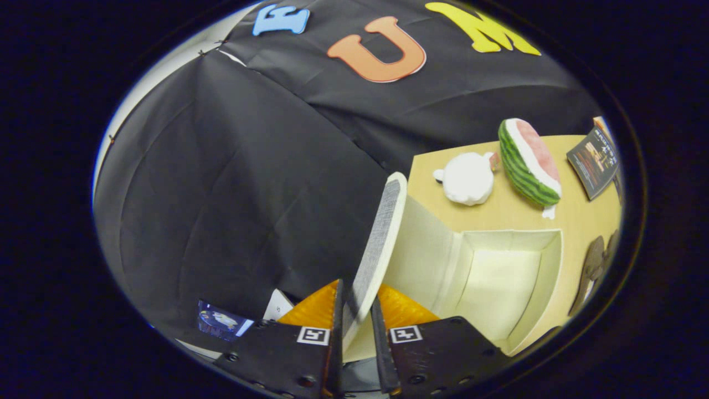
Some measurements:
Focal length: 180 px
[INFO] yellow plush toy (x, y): Not in the image.
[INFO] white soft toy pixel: x=468, y=178
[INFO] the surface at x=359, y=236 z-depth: 0.96 m.
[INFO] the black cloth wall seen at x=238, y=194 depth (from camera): 0.62 m.
